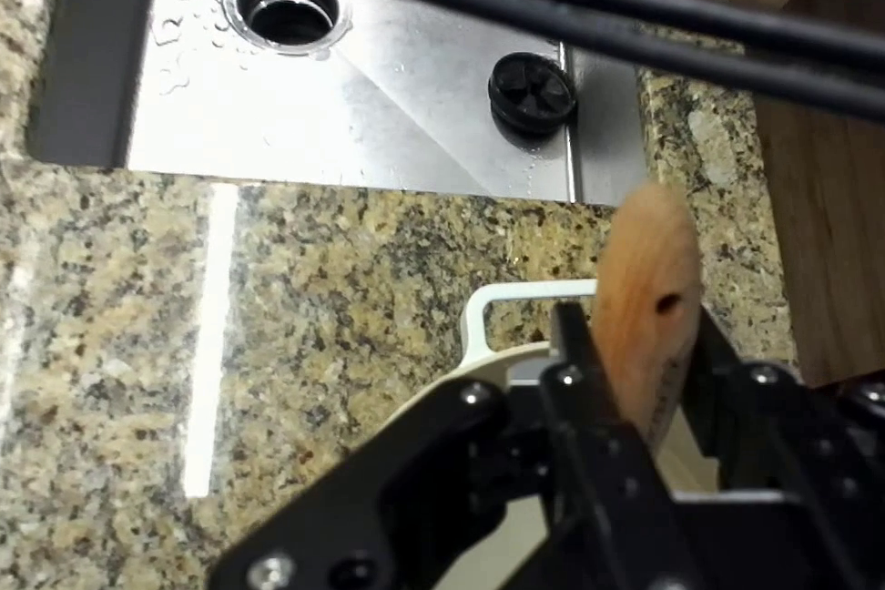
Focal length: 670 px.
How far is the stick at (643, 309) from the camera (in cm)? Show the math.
Physical size ≈ 2.2 cm
Edge pixels: (593, 302), (695, 317)
Apparent size = √((695 − 593)² + (317 − 302)²) = 103 px
Depth = focal length × physical size / apparent size = 670 × 2.2 / 103 = 14.3 cm
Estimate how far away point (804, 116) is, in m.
1.705
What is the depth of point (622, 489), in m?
0.089
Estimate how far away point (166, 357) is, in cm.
35.9
